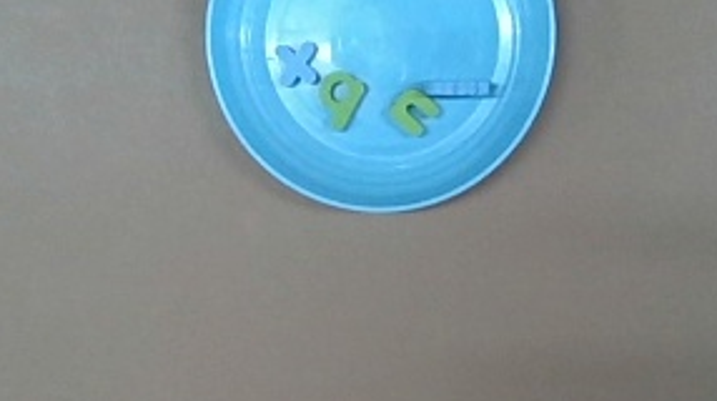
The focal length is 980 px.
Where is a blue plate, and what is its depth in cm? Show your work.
Location: (379, 38)
Opposite edges: (208, 11), (551, 54)
Apparent size = sqrt((551 - 208)^2 + (54 - 11)^2) = 346 px
True size: about 19.8 cm
Depth = focal length * true size / apparent size = 980 * 19.8 / 346 = 56.1 cm
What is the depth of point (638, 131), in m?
0.58
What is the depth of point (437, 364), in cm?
60.9
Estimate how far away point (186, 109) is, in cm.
58.8
